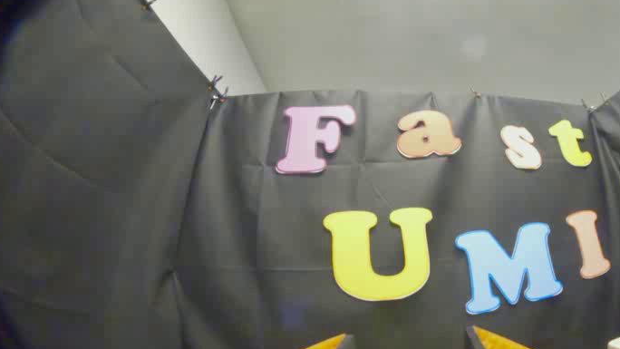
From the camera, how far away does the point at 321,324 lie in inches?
30.82

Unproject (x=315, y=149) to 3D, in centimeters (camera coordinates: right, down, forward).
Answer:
(2.1, -11.3, 114.6)

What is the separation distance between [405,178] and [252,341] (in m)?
0.841

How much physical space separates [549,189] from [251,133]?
50.83 inches

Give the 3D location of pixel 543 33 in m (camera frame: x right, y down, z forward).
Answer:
(1.931, -1.563, 1.695)

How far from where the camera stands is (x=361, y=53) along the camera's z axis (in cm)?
246.3

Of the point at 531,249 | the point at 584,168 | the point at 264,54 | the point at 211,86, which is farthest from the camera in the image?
the point at 264,54

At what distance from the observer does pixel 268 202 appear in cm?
103.6

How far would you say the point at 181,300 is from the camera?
0.834 m

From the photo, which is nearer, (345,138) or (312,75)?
(345,138)

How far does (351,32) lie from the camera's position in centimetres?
230.3

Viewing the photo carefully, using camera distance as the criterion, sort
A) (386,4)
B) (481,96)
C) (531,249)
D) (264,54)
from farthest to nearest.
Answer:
1. (264,54)
2. (386,4)
3. (481,96)
4. (531,249)

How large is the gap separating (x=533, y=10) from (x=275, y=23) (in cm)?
230.8

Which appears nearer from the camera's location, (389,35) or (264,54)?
(389,35)

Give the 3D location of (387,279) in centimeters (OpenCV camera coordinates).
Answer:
(22.4, 37.1, 81.9)

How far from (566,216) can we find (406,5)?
7.170 feet

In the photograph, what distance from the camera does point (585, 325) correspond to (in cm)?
55.7

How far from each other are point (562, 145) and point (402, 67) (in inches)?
72.83

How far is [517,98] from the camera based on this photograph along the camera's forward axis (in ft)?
3.894

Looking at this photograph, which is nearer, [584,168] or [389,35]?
[584,168]

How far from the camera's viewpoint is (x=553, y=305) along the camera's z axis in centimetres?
64.2

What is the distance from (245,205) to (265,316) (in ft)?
1.442

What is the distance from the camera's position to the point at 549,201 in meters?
0.845
